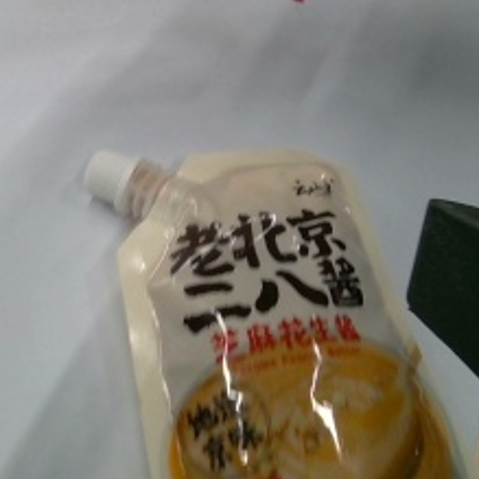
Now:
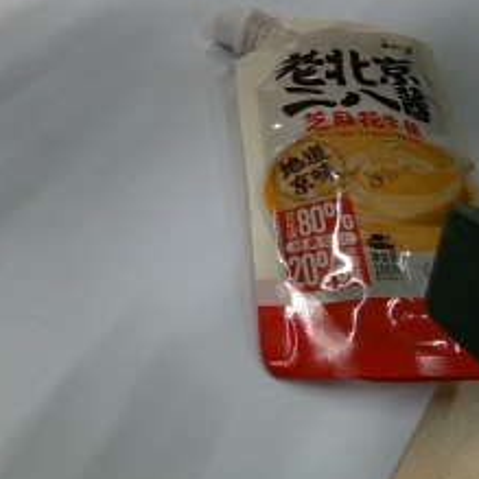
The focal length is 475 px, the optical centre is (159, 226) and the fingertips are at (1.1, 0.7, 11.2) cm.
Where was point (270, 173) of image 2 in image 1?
[176, 430]
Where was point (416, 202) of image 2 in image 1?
[363, 465]
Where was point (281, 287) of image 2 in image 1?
out of view
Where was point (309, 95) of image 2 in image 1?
[215, 297]
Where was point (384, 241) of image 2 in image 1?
out of view
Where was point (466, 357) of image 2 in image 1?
out of view
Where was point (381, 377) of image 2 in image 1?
out of view
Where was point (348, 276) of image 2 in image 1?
out of view
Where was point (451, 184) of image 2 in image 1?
[401, 413]
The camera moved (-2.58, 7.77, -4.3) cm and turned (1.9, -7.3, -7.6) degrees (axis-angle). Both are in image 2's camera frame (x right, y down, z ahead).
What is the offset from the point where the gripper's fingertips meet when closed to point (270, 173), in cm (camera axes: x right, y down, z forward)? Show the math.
Match in image 1: (176, 430)
Lens distortion: small
With the camera's turn undone = (176, 430) rotated by (-1.9, 7.3, 7.6) degrees = (209, 455)
Shift in y = 455 - 173 = 282 px
Pixels from centre = 455 - 226 = 229 px
Depth = (focal length · move down - pixels from centre · move ahead) / shift = (475 · 7.77 - 229 · (-4.3)) / 282 = (3690.75 - (-984.7)) / 282 = 4675.45 / 282 = 16.6 cm
Right of the camera = (x - centre x) · depth / focal length = (270 - 159) · 16.6 / 475 = 3.9 cm
Down from the camera = (y - centre y) · depth / focal length = (173 - 226) · 16.6 / 475 = -1.9 cm
Offset = (right, down, depth) - fingertips = (3.9, -1.9, 16.6) - (1.1, 0.7, 11.2) = (2.8, -2.6, 5.4) cm
Between the fingers? no
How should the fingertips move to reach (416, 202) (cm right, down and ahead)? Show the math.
Match in image 1: (363, 465)
Lens distortion: small
With the camera's turn undone = (363, 465) rotated by (-1.9, 7.3, 7.6) degrees = (405, 532)
Shift in y = 532 - 202 = 330 px
Pixels from centre = 532 - 226 = 306 px
Depth = (focal length · move down - pixels from centre · move ahead) / shift = (475 · 7.77 - 306 · (-4.3)) / 330 = (3690.75 - (-1315.8)) / 330 = 5006.55 / 330 = 15.2 cm
Right of the camera = (x - centre x) · depth / focal length = (416 - 159) · 15.2 / 475 = 8.2 cm
Down from the camera = (y - centre y) · depth / focal length = (202 - 226) · 15.2 / 475 = -0.8 cm
Offset = (right, down, depth) - fingertips = (8.2, -0.8, 15.2) - (1.1, 0.7, 11.2) = (7.1, -1.5, 4.0) cm
Between the fingers? no
